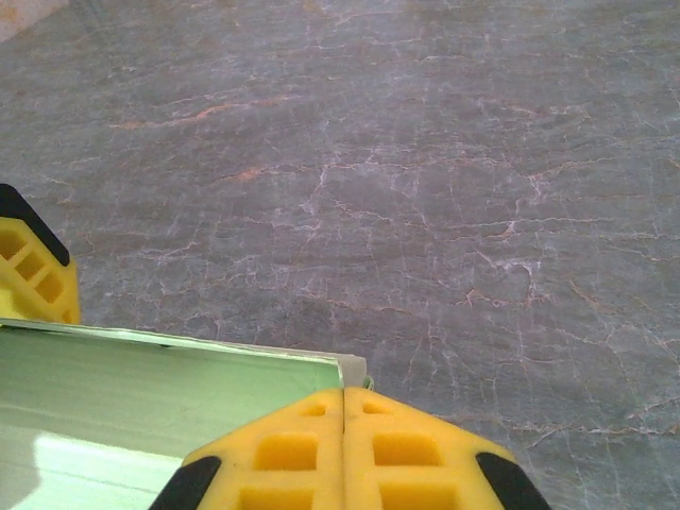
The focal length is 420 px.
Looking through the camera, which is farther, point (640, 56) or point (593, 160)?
point (640, 56)

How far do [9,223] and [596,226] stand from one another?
0.29 m

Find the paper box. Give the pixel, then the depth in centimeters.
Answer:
(149,394), 11.2 centimeters

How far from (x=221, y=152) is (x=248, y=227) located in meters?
0.10

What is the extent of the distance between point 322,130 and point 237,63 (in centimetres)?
17.2

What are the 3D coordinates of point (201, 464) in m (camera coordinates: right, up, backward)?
(-0.021, -0.032, -0.062)

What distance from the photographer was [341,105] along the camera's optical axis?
0.36 meters

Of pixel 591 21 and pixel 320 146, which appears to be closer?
pixel 320 146

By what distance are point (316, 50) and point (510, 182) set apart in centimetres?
26.8

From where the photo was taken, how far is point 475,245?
250mm

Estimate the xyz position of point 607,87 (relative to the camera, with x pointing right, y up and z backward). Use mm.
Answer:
(207, 129, -323)

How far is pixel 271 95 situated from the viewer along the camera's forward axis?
1.290ft

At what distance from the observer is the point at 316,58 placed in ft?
1.39

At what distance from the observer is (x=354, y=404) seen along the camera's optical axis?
81 millimetres

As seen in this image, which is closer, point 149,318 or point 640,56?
point 149,318

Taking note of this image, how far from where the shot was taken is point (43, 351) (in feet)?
0.42

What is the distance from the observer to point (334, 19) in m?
0.48

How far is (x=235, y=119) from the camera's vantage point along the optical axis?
37.7 cm
